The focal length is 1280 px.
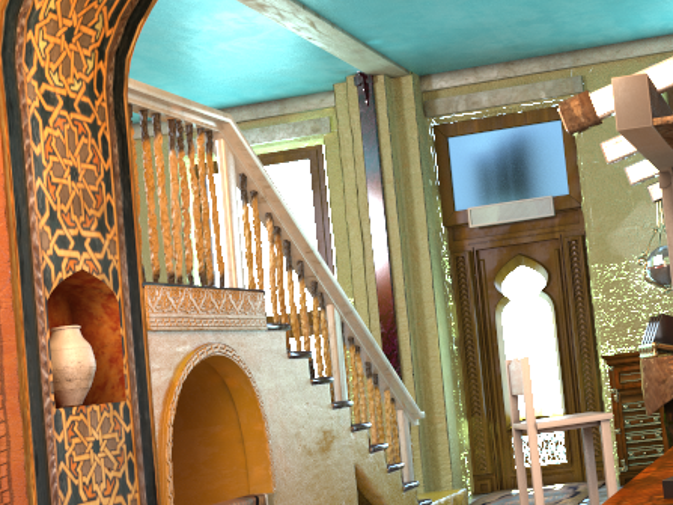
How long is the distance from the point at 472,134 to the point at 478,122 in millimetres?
152

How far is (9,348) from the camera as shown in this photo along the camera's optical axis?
606 cm

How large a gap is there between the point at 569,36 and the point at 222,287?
5.81 meters

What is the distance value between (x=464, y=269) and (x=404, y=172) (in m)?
1.21

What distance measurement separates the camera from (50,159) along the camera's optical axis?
6532 mm

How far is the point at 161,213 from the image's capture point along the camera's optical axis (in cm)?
773

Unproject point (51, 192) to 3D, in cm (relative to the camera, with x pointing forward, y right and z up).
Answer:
(651, -131, 29)

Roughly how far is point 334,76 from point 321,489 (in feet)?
18.0

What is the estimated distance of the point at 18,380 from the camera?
19.9 ft

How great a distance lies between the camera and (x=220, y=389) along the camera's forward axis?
27.3 feet

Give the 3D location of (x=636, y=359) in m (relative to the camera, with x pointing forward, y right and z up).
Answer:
(12.11, 2.90, -1.04)

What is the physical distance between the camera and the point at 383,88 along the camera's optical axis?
1326 centimetres

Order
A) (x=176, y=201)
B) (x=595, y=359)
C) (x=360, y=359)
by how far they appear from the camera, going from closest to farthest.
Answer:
(x=176, y=201) < (x=360, y=359) < (x=595, y=359)

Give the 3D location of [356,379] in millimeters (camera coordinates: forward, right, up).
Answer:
(10223, 195, -992)

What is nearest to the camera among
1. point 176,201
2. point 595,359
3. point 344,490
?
point 176,201

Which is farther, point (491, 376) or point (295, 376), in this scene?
point (491, 376)

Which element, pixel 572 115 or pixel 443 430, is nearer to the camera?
pixel 572 115

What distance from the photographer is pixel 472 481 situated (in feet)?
44.1

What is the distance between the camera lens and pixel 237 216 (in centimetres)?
855

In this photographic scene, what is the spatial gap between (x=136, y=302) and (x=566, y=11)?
5.97 meters

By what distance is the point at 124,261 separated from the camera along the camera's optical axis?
7033 mm

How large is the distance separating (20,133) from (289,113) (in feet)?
26.1

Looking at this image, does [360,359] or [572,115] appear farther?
[360,359]
